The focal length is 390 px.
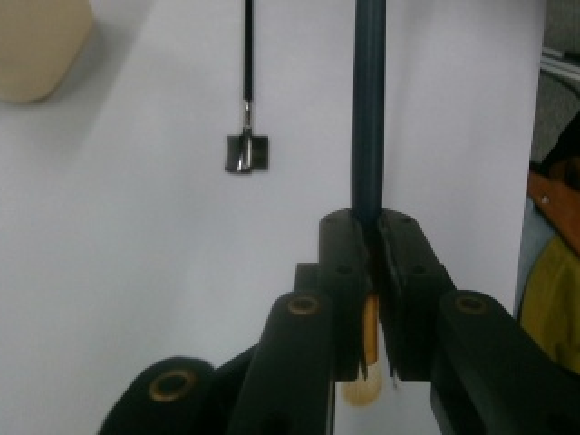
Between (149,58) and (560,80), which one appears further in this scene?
(560,80)

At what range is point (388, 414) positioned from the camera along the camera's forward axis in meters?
0.197

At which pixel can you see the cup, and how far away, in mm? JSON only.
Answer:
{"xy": [13, 46], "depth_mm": 209}

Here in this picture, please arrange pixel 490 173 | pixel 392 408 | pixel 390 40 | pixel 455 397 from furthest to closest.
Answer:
pixel 390 40 > pixel 490 173 > pixel 392 408 > pixel 455 397

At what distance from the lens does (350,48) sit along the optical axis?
27.6 centimetres

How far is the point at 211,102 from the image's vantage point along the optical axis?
0.255 metres

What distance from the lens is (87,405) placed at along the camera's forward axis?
0.638 ft

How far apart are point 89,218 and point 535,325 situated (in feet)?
0.998

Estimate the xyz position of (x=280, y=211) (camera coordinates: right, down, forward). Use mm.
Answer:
(-5, -4, 232)

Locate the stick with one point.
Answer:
(367, 109)

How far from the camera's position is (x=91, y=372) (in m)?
0.199

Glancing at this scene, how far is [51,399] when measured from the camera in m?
0.195

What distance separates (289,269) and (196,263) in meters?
0.050

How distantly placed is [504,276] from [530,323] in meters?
0.082

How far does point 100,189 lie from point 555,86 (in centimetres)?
128.8

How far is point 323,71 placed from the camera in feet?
0.877

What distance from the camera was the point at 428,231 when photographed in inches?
9.10

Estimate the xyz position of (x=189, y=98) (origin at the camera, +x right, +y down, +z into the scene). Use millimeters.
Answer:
(-62, -75, 254)

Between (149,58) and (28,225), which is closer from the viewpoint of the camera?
(28,225)
